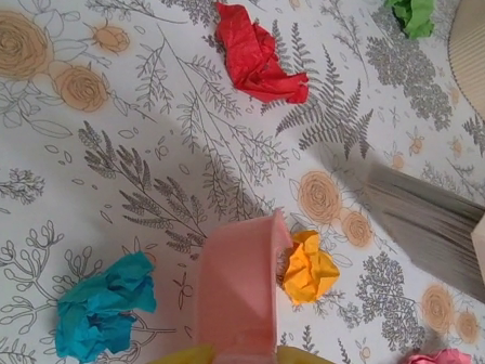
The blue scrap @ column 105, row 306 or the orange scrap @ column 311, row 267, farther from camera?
The orange scrap lies farther out.
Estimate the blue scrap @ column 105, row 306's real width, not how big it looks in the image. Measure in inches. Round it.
2 in, roughly.
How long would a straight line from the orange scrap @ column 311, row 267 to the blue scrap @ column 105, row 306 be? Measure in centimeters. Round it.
Around 14 cm.
